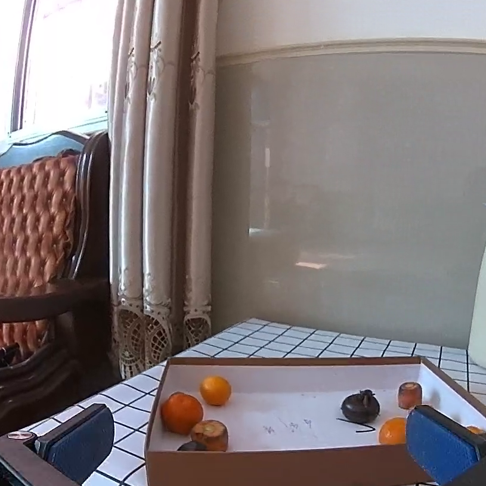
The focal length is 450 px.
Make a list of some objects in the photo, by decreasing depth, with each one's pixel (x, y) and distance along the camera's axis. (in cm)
- brown cylindrical object: [409, 394]; 50.7 cm
- orange fruit: [214, 390]; 50.3 cm
- orange fruit: [180, 412]; 43.2 cm
- brown cylindrical object: [213, 435]; 40.5 cm
- orange fruit: [393, 431]; 40.4 cm

